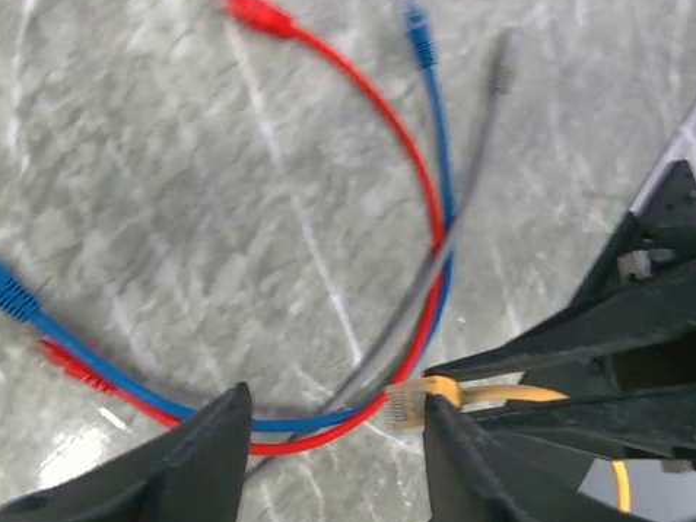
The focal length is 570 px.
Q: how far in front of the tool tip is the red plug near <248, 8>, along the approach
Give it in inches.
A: about 8 inches
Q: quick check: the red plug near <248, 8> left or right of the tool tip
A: left
